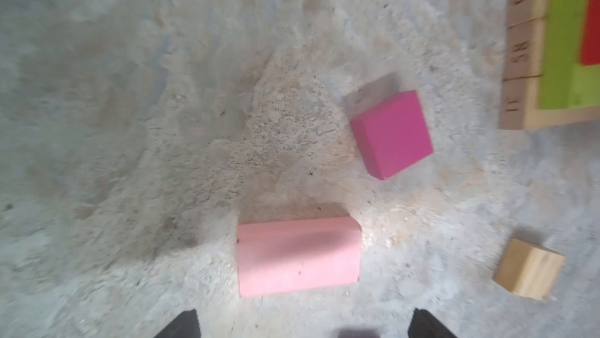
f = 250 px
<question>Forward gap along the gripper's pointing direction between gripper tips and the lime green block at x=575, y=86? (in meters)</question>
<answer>about 0.058 m</answer>
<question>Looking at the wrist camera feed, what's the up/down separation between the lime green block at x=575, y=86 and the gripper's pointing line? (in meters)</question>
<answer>0.071 m up</answer>
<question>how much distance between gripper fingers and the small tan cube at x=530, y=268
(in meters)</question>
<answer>about 0.151 m</answer>
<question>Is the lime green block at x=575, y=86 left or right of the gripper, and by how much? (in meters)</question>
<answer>0.125 m right</answer>
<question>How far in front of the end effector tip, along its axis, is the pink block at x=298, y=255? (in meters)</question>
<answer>about 0.032 m</answer>
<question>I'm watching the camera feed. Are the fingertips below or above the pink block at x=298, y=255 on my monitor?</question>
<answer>below</answer>
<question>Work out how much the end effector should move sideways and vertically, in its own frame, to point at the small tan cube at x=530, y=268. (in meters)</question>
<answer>0.139 m right and 0.027 m down</answer>
